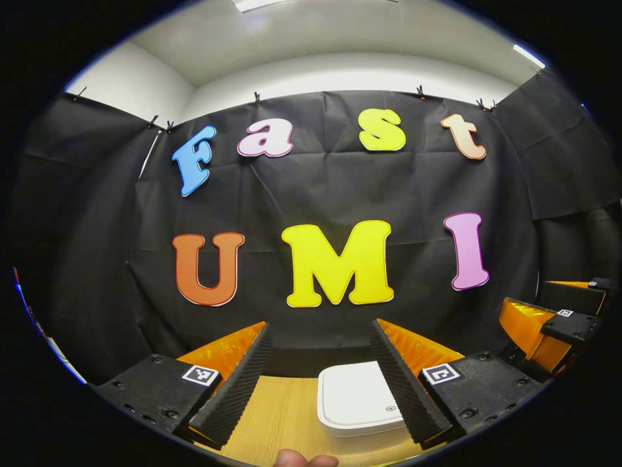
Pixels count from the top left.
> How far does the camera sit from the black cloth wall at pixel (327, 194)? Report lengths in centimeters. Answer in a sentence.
The black cloth wall at pixel (327, 194) sits about 71.9 cm away.
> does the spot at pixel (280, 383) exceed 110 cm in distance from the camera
no
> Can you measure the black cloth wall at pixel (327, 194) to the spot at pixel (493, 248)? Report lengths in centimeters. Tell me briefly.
approx 74.0 cm
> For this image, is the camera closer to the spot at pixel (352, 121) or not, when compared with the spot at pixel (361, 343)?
no
